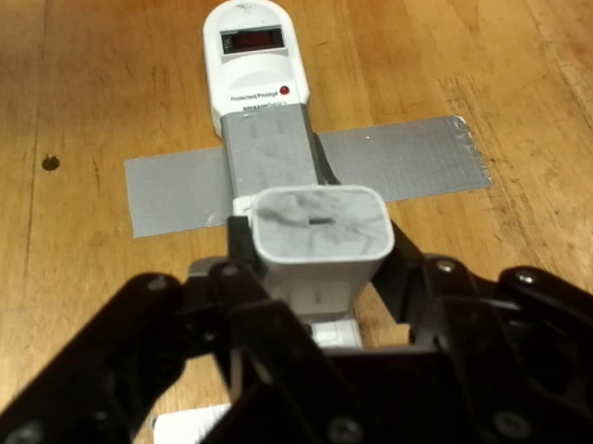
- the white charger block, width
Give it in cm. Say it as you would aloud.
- Four centimetres
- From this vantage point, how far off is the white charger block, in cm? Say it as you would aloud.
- Fourteen centimetres
